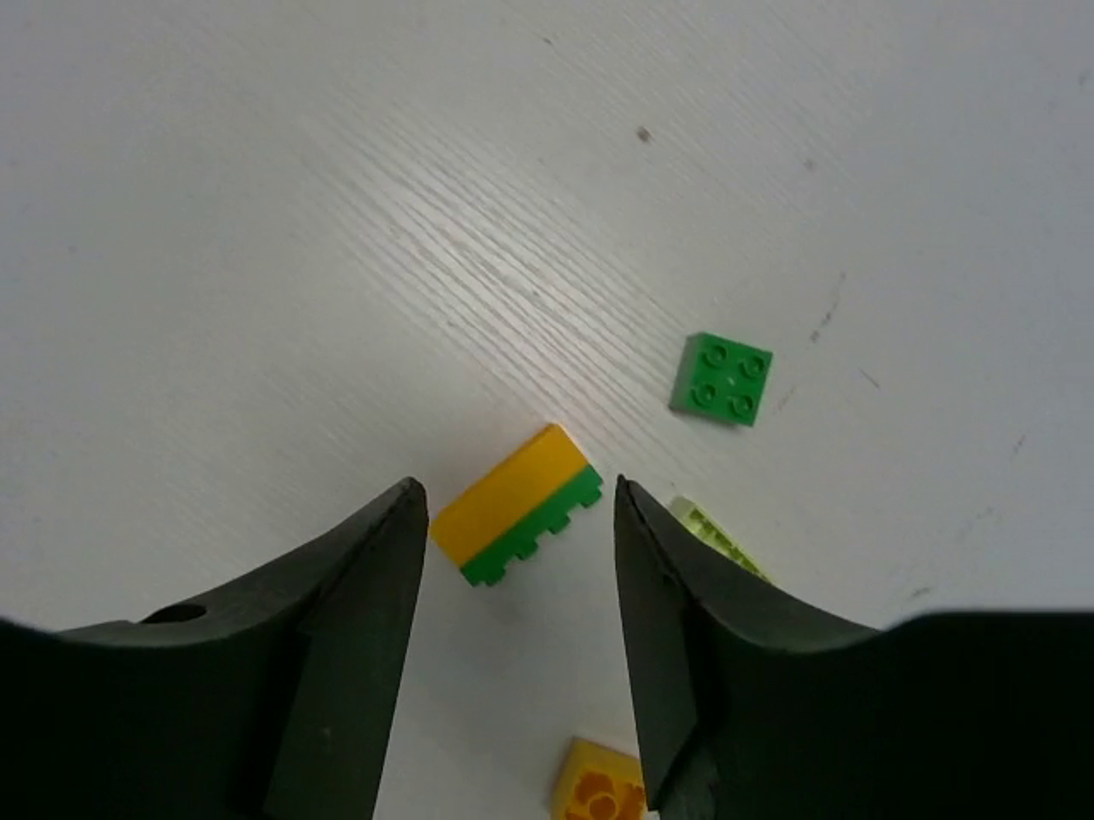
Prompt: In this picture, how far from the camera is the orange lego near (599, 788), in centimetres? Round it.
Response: 27 cm

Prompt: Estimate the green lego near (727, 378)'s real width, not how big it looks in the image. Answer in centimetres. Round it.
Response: 4 cm

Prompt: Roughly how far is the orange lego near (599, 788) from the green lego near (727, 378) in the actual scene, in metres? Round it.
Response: 0.17 m

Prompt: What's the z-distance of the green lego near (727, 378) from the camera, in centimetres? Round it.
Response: 27 cm

